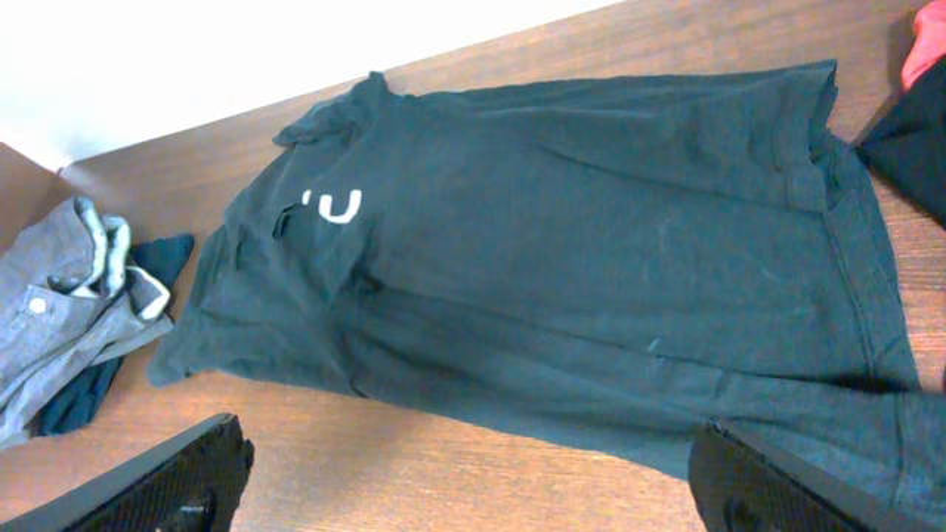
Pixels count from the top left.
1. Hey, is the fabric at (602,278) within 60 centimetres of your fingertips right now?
Yep
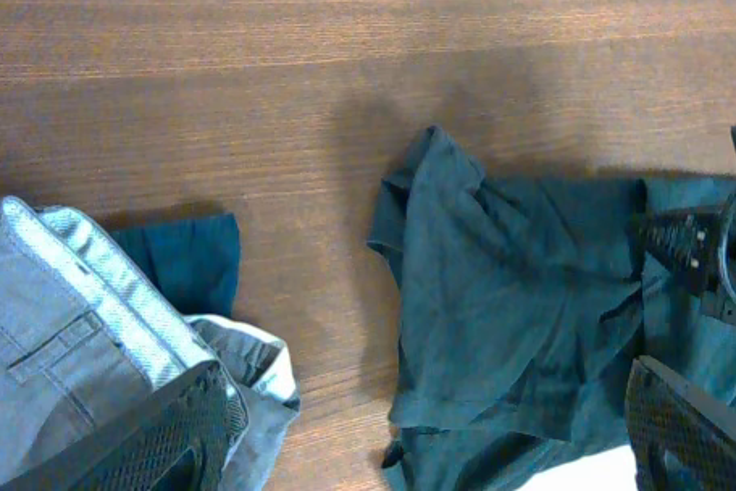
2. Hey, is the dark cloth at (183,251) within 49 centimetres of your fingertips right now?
Yep
